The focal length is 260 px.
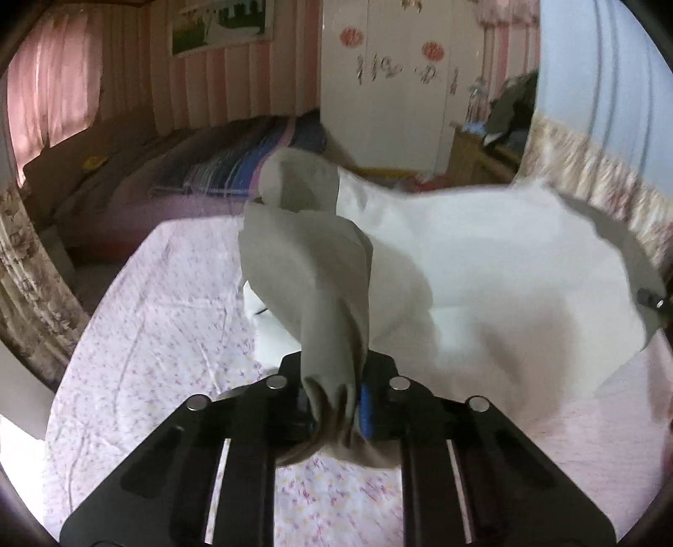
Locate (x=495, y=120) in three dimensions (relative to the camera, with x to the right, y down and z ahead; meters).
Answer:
(1.002, -0.941, 1.220)

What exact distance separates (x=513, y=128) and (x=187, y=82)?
326.4cm

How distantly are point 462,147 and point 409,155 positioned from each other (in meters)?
0.813

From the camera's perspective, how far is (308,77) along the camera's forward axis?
2.250 meters

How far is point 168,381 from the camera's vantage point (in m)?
0.188

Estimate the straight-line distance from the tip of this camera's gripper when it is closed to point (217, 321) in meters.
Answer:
0.171

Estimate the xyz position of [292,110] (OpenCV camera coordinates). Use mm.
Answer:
(-497, -1794, 2511)

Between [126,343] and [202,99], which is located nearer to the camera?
[126,343]

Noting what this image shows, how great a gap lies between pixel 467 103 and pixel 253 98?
230.0cm

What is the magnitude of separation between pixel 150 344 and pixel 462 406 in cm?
28.1

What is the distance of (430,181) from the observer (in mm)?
1823

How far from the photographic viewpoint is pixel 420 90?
191.0 centimetres

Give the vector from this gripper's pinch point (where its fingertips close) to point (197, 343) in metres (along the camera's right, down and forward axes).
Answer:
(-0.139, 0.038, 0.094)

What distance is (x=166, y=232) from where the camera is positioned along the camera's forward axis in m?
0.375

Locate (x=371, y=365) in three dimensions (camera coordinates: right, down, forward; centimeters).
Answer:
(1.3, 3.5, 9.1)

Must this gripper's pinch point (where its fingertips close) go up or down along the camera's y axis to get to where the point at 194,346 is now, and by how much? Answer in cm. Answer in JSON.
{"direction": "down", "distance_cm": 4.1}

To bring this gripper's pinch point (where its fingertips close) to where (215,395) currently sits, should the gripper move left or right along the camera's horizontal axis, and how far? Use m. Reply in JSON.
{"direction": "left", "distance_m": 0.104}

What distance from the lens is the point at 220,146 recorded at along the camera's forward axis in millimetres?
1507

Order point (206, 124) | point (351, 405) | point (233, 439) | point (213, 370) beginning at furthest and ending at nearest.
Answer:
point (206, 124), point (213, 370), point (351, 405), point (233, 439)

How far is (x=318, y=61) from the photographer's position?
212.4cm

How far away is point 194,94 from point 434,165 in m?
2.868

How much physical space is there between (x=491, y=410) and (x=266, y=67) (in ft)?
10.383

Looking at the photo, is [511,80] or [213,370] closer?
[213,370]

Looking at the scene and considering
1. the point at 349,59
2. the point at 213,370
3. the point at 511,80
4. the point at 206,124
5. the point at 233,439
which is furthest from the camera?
the point at 206,124

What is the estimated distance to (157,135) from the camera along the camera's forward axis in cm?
234.3

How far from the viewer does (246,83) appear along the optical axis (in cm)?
223.1

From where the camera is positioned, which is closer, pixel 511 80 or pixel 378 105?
pixel 511 80
